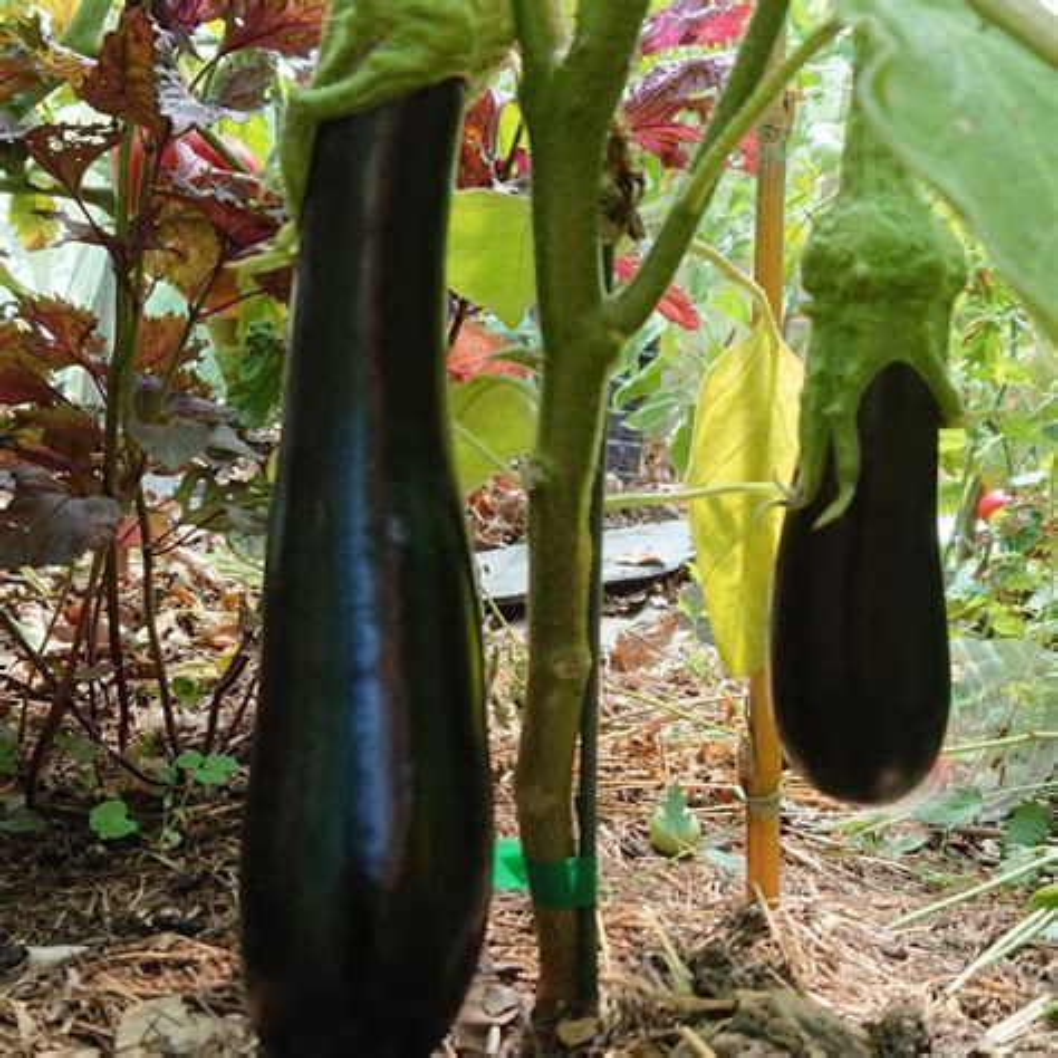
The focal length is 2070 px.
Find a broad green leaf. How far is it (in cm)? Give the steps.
Pixel: (742, 456)
Endpoints: (733, 675), (755, 326)
Size in pixels = sqrt((755 - 733)**2 + (675 - 326)**2) = 350 px
Actual size ~ 16.0 cm
Depth = focal length * actual size / size in pixels = 2070 * 16.0 / 350 = 94.6 cm
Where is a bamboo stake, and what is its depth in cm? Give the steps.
Pixel: (760, 697)
Endpoints: (753, 898), (780, 41)
Size in pixels = sqrt((780 - 753)**2 + (898 - 41)**2) = 857 px
Actual size ~ 39.5 cm
Depth = focal length * actual size / size in pixels = 2070 * 39.5 / 857 = 95.4 cm
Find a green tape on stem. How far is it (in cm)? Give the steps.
Pixel: (545, 878)
Endpoints: (494, 862), (597, 891)
Size in pixels = sqrt((597 - 494)**2 + (891 - 862)**2) = 107 px
Actual size ~ 4.2 cm
Depth = focal length * actual size / size in pixels = 2070 * 4.2 / 107 = 81.3 cm
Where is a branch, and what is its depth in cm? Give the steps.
Pixel: (701, 193)
Endpoints: (614, 326), (826, 21)
Size in pixels = sqrt((826 - 614)**2 + (326 - 21)**2) = 371 px
Actual size ~ 13.0 cm
Depth = focal length * actual size / size in pixels = 2070 * 13.0 / 371 = 72.5 cm
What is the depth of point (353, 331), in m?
0.68
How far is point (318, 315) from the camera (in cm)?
68.3
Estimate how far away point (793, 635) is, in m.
0.79
